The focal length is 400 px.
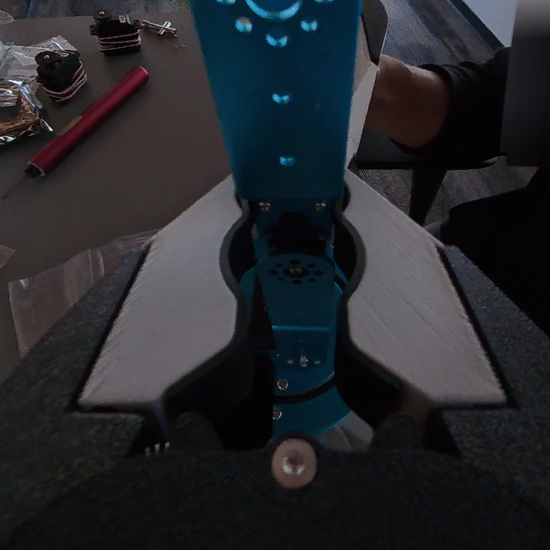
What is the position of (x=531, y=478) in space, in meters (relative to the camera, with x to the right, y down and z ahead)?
(0.034, 0.026, 0.057)

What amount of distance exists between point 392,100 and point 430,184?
249 millimetres

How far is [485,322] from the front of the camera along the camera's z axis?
0.08 meters

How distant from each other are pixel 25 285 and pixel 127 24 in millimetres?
309

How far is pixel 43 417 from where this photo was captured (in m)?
0.07

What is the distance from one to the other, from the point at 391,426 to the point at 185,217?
69 mm

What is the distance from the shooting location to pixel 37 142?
0.39 m

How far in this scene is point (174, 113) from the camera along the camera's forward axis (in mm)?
420

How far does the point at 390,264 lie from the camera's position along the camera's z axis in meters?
0.09

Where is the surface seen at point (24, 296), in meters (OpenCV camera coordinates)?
(-0.191, 0.011, 0.327)

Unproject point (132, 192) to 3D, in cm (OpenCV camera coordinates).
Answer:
(-13.2, -8.1, 37.3)

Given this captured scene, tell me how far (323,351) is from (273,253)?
86 millimetres

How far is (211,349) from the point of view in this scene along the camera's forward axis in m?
0.07

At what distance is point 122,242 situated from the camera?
0.35 metres

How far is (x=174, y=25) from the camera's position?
48.9 cm

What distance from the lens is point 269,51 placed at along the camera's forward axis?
7.0 centimetres
